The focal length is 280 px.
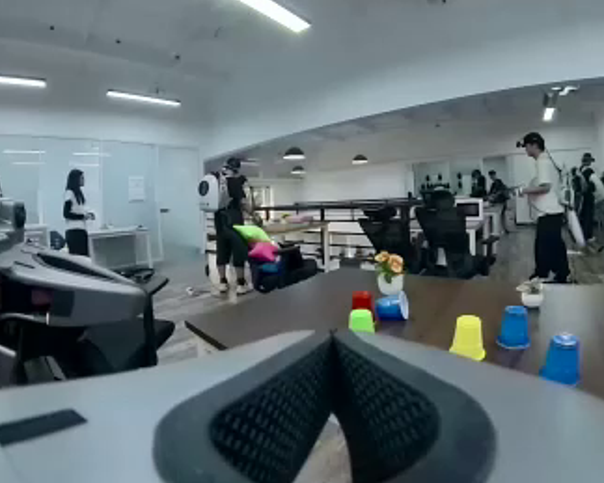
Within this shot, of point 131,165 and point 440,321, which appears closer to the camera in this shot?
point 440,321

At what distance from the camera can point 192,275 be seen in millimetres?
4525

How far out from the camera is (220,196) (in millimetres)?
3014

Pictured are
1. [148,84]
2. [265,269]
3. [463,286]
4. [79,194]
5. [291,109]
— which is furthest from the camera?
[148,84]

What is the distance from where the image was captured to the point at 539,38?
175.2cm

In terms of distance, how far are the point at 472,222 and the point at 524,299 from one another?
222.9 centimetres

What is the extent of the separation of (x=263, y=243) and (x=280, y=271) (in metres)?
0.32

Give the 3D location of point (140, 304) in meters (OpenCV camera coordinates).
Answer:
(-0.115, 0.047, 0.193)

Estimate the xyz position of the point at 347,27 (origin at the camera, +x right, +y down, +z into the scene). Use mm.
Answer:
(572, -2956, 3168)

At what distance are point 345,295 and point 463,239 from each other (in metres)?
1.58

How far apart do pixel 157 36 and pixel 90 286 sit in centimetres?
488.4

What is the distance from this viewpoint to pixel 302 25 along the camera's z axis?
2.30m

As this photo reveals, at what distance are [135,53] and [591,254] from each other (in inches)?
312.34

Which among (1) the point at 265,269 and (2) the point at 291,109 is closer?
(1) the point at 265,269

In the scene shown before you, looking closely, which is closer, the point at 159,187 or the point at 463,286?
the point at 463,286

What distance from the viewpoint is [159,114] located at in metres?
5.25

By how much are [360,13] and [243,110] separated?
8.935 feet

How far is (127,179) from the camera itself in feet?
16.44

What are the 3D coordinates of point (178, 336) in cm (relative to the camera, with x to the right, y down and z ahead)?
(-109.2, 84.9, 241.4)

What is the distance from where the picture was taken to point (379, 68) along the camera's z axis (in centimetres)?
301.4

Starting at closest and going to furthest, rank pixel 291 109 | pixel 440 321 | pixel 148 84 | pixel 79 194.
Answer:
pixel 440 321 < pixel 79 194 < pixel 291 109 < pixel 148 84

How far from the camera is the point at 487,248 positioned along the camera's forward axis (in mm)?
2144

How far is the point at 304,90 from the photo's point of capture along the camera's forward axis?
384.6cm
